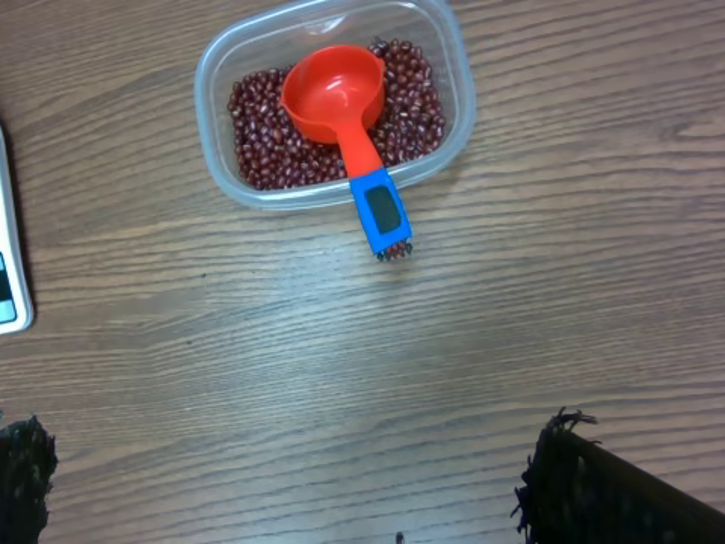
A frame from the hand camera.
The breadth of the blue handle near (379, 204) is about twenty-four millimetres.
The 3D distance between the scoop near (333, 95) and the bowl near (278, 37) comes to fifty-three millimetres.
The blue handle near (379, 204) appears at a camera distance of two hundred sixty millimetres.
